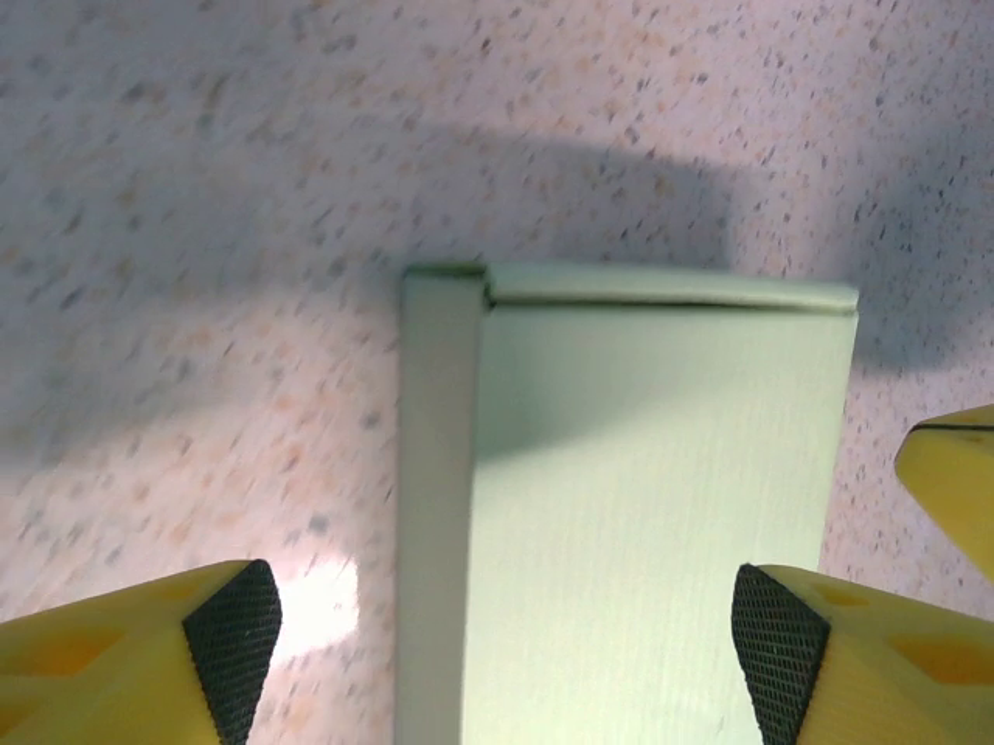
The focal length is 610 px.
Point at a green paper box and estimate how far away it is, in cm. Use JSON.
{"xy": [618, 430], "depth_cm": 12.0}
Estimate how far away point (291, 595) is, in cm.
13.8
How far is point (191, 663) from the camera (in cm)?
7.0
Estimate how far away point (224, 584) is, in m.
0.079
